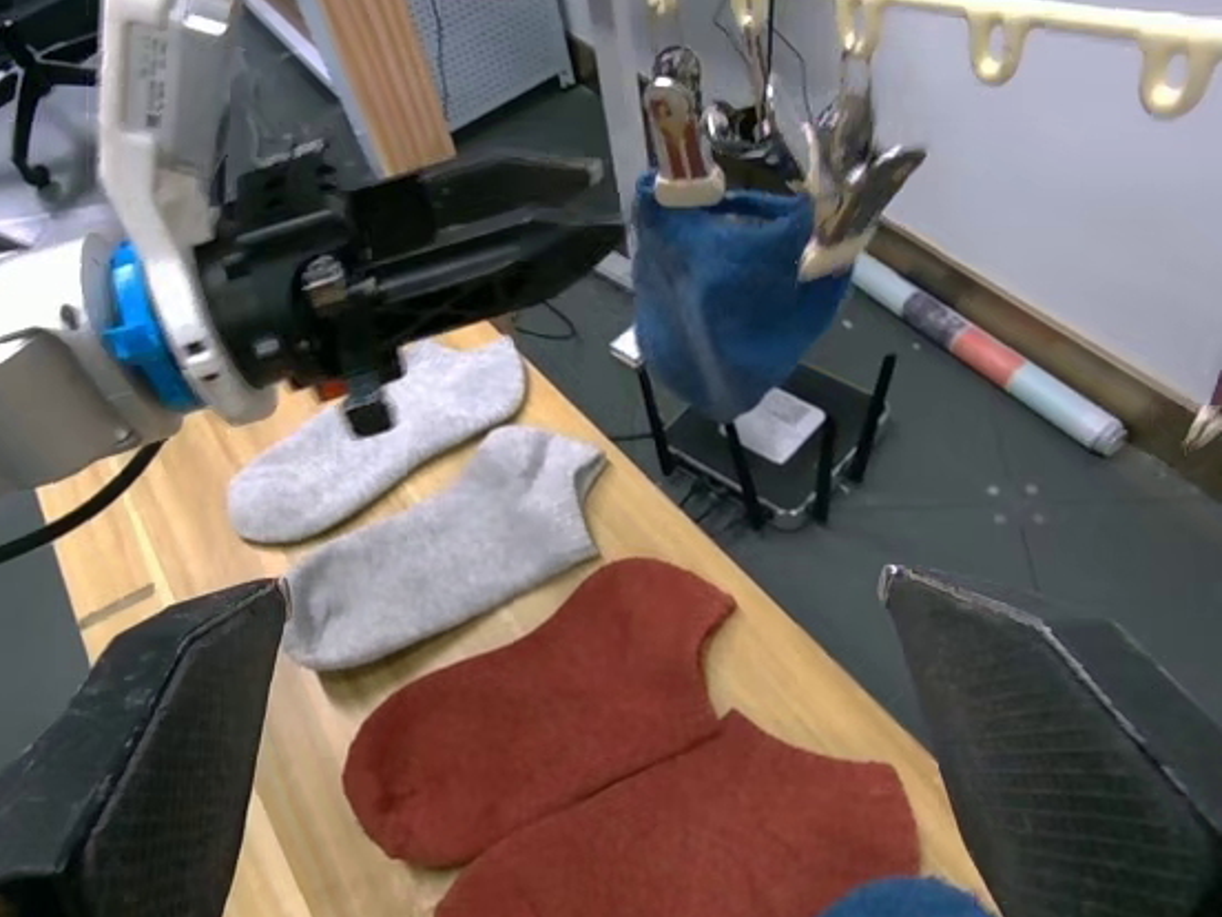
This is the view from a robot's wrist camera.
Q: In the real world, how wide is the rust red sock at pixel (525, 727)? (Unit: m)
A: Around 0.076 m
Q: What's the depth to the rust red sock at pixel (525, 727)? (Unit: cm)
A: Around 38.8 cm
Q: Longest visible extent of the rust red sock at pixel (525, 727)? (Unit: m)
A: Around 0.190 m
